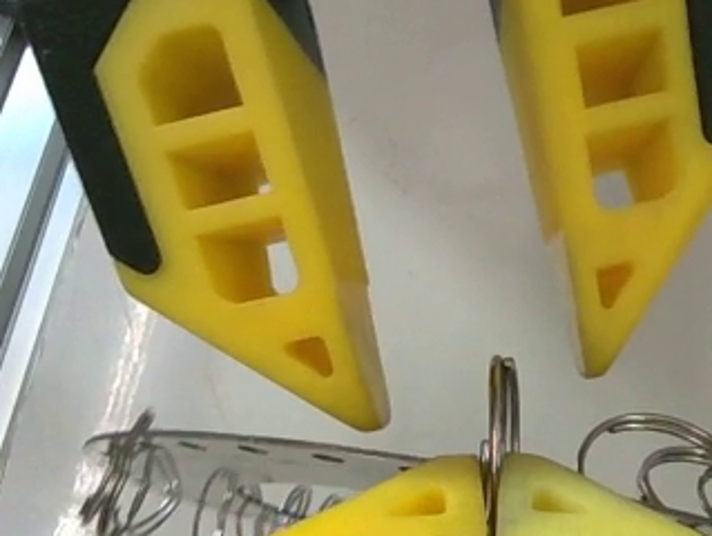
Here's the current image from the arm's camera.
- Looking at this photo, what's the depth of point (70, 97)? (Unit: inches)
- 4.2 inches
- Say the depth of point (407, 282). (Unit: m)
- 0.303 meters
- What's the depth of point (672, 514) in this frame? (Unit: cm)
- 27.1 centimeters
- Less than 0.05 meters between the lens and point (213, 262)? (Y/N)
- N
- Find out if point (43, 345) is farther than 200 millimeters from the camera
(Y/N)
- Y
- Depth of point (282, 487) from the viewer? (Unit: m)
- 0.282 meters
